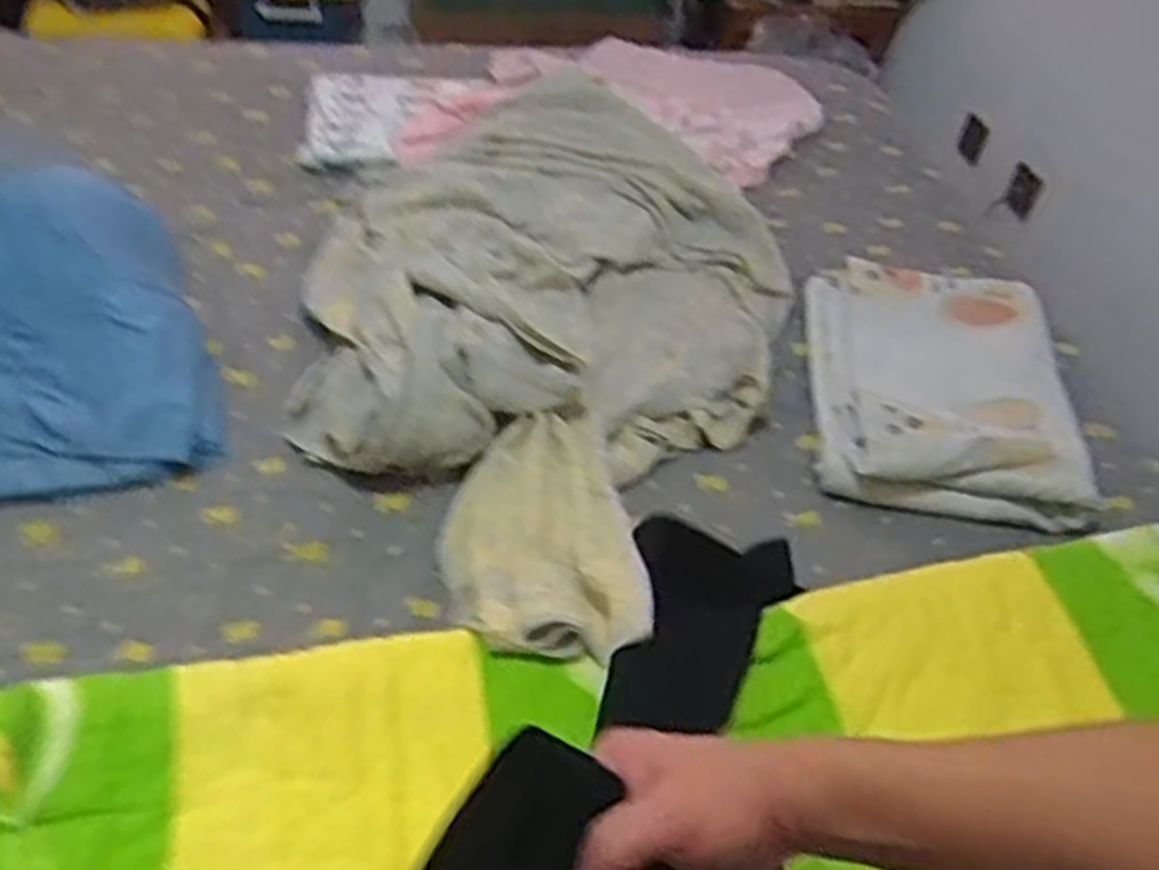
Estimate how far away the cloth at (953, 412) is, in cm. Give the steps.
Edge pixels: (814, 465), (1093, 465)
Real size ≈ 35.0 cm
Size in the image = 1093 - 814 = 279 px
Focal length ≈ 1050 px
Distance from the camera = focal length × real size / size in the image = 1050 × 35.0 / 279 = 131.7 cm
